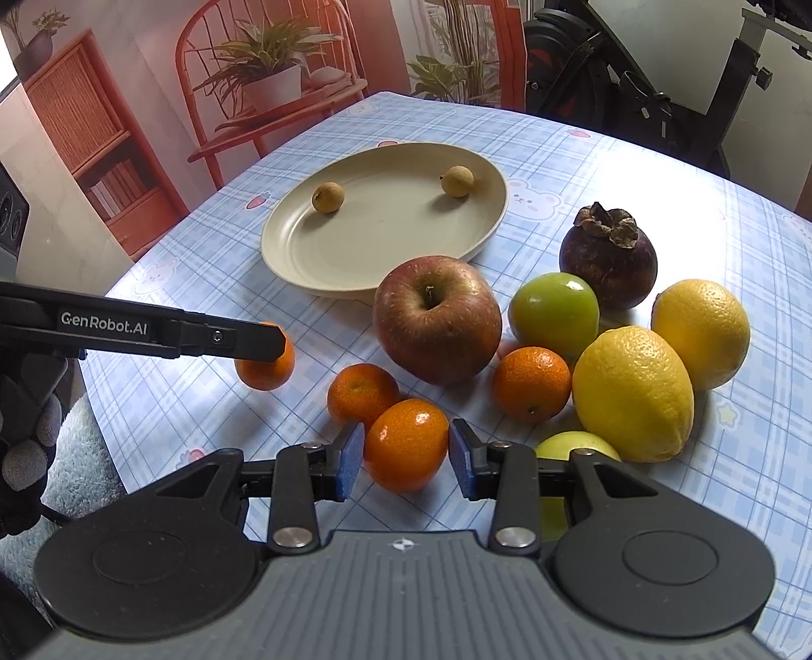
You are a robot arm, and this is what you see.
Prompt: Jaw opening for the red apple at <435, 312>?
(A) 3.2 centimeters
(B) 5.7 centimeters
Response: (B)

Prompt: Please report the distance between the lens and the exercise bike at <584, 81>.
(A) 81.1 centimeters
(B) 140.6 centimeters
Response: (A)

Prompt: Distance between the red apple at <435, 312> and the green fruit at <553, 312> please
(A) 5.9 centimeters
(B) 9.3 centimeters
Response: (A)

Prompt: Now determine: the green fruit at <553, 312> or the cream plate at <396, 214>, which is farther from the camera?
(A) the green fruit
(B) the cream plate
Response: (B)

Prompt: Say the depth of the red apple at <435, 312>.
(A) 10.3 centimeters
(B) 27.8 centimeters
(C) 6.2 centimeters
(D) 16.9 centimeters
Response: (D)

